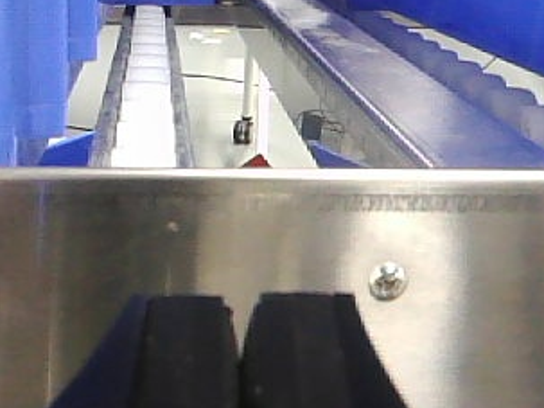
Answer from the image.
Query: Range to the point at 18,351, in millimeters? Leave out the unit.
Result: 212
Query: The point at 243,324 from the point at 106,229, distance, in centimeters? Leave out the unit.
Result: 4.0
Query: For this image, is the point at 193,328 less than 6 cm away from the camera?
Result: No
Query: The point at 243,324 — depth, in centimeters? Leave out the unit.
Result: 21.7
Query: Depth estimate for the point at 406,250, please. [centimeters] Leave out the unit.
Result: 22.6
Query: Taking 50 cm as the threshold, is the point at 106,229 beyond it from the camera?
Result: No
